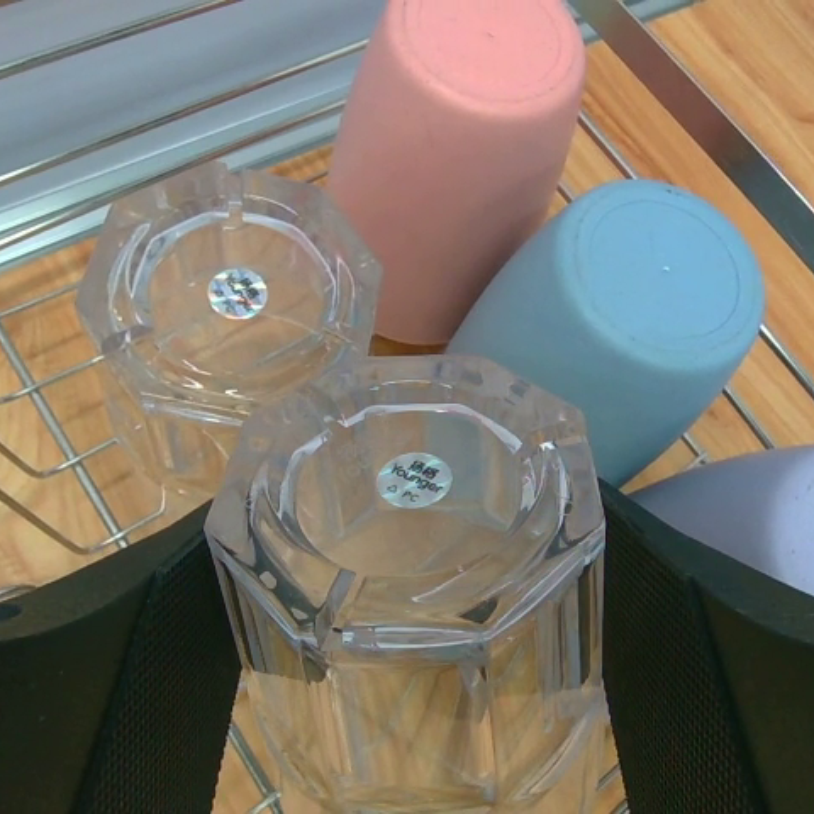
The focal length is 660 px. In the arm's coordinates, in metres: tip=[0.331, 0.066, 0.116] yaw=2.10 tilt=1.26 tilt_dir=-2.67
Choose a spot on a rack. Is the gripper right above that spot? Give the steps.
Rack: pixel (772, 178)
Where the gripper would land: (421, 502)
Gap right in the picture ~ 0.103 m
Gap up in the picture ~ 0.102 m
Picture right, in the arm's axes = (cos(yaw), sin(yaw)) = (cos(2.10), sin(2.10)) = (-0.505, 0.863)
Picture up, in the arm's axes = (-sin(yaw), cos(yaw)) = (-0.863, -0.505)
Move = gap right * picture right + gap up * picture up = 0.103 * (-0.505, 0.863) + 0.102 * (-0.863, -0.505) = (-0.140, 0.037) m
New position = tip + move = (0.331, 0.066) + (-0.140, 0.037) = (0.191, 0.103) m
Distance to move = sqrt((-0.140)**2 + 0.037**2) = 0.145 m
Lined up (within 0.02 m)? 0.145 >= 0.02, so no
